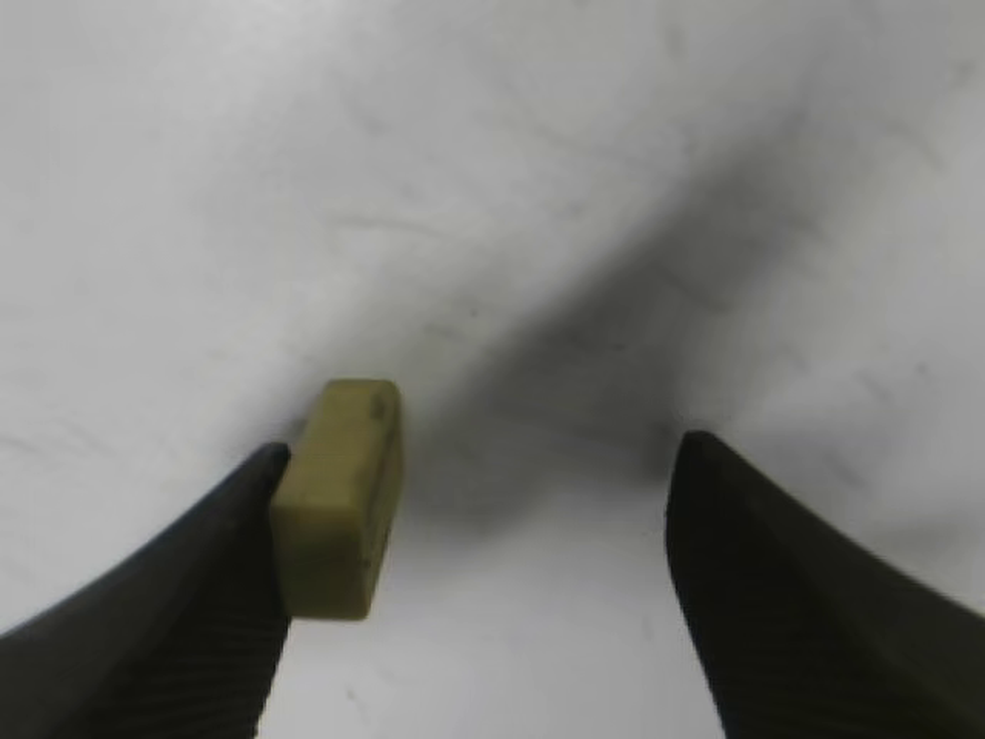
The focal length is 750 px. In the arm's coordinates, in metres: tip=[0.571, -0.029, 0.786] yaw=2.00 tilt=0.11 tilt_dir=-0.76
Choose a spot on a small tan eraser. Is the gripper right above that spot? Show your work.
Small tan eraser: pixel (340, 496)
Going straight down, the gripper lands at: (493, 458)
Offset right in the picture ≈ -0.019 m
Offset up in the picture ≈ 0.014 m (measured parallel to the ground, though from here the point appears below the landing spot)
Picture right, in the arm's axes = (cos(yaw), sin(yaw)) = (cos(2.00), sin(2.00)) = (-0.416, 0.909)
Picture up, in the arm's axes = (-sin(yaw), cos(yaw)) = (-0.909, -0.416)
Move = offset right * picture right + offset up * picture up = -0.019 * (-0.416, 0.909) + 0.014 * (-0.909, -0.416) = (-0.005, -0.023) m
Target = tip + move = (0.571, -0.029) + (-0.005, -0.023) = (0.566, -0.052) m
Distance to move = sqrt((-0.005)^2 + (-0.023)^2) = 0.024 m
Lined up (within 0.02 m)? 0.024 >= 0.02, so no
